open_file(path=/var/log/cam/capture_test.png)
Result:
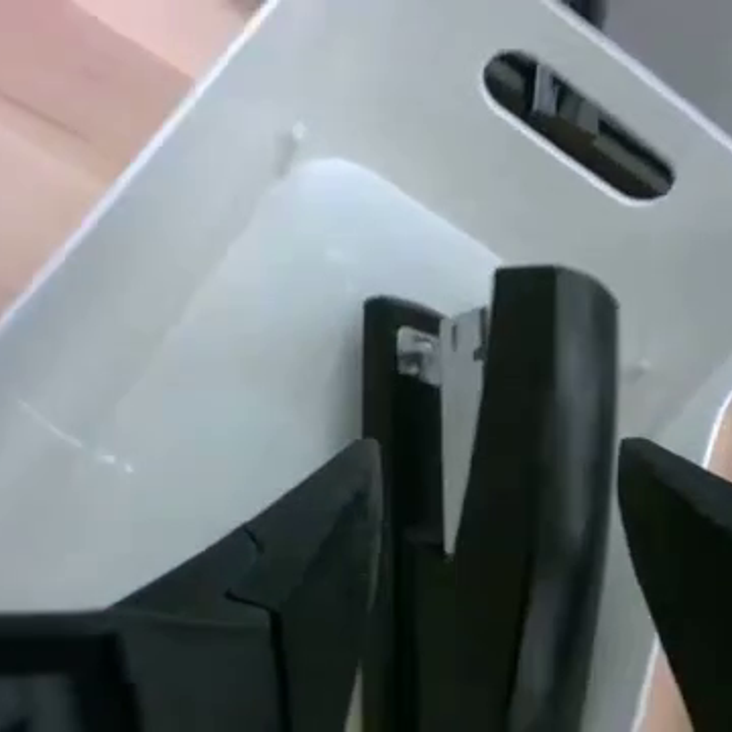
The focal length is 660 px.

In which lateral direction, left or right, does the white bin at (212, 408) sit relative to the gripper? Left
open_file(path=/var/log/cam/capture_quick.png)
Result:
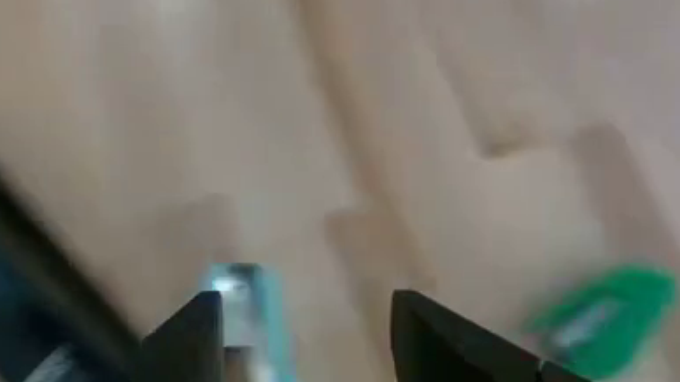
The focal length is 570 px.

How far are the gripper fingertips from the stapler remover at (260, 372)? 5.4 cm
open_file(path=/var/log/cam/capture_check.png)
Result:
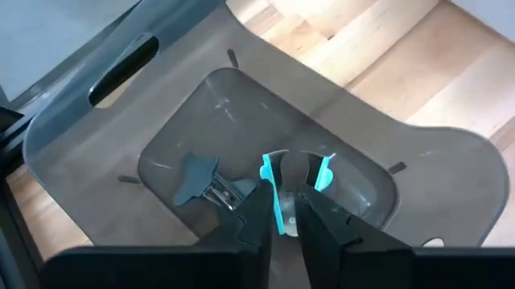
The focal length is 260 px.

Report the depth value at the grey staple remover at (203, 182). 20.8 cm
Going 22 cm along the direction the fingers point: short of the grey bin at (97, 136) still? No
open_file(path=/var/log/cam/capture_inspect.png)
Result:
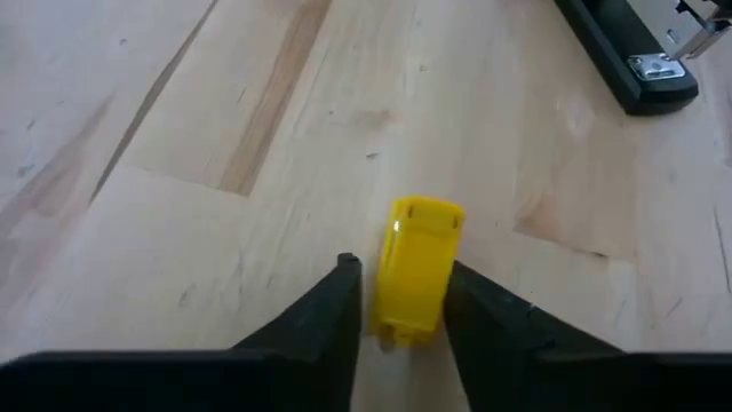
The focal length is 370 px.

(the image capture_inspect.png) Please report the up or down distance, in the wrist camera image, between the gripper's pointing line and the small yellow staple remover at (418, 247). Up: 1.0 cm
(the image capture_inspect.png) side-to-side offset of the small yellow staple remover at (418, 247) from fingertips Right: 0.3 cm
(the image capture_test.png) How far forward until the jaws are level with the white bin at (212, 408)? 5.6 cm
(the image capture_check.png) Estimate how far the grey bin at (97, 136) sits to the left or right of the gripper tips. Left: 16.5 cm
